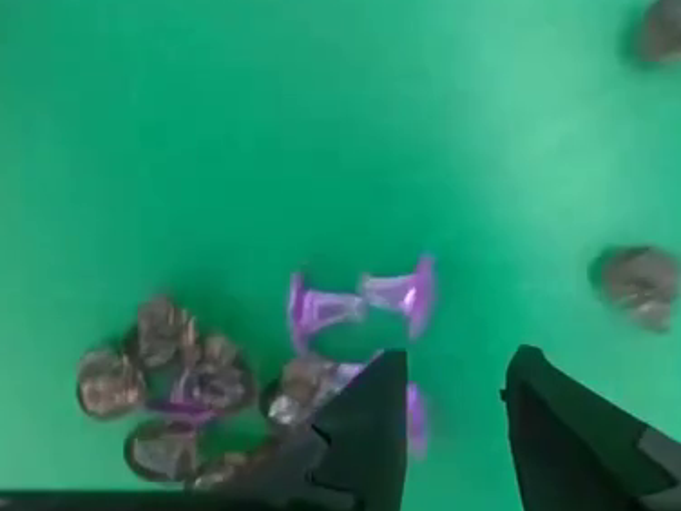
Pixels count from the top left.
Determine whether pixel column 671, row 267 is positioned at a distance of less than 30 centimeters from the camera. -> yes
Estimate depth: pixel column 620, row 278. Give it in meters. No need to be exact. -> roughly 0.17 meters
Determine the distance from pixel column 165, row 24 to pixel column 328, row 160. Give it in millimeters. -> roughly 64 millimeters
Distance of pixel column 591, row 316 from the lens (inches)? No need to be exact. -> roughly 7 inches
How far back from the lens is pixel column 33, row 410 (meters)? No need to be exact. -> roughly 0.20 meters
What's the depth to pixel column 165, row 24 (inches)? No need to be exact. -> roughly 7 inches
